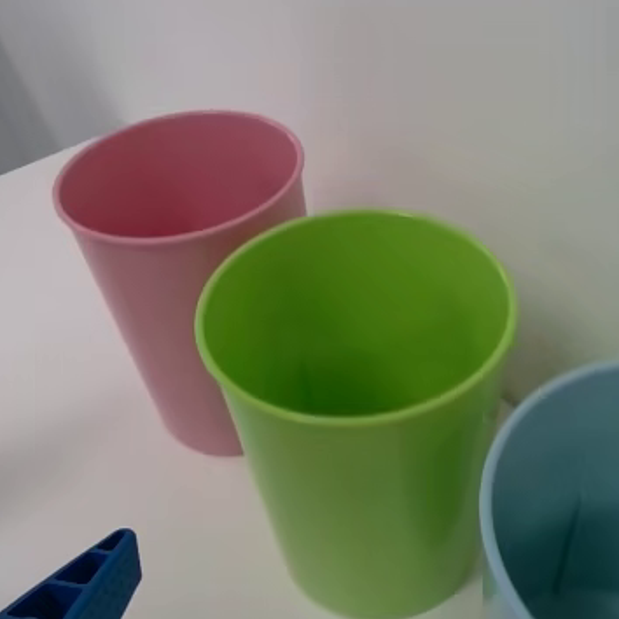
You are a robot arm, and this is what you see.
[request] Planning a pinch grasp on the green bin @ column 355, row 431: how wide is it (cm)?
[reply] 14.8 centimetres
[request] How far from the camera would you say the pink bin @ column 175, row 249 is (cm)?
[reply] 40.0 centimetres
[request] how long is the green bin @ column 355, row 431 actually, not in the image
I need it in cm.
[reply] 26.5 centimetres
[request] How far would I have to move to get from the pink bin @ column 175, row 249 to the green bin @ column 355, row 431 in a straight line (cm)?
[reply] 17.4 centimetres
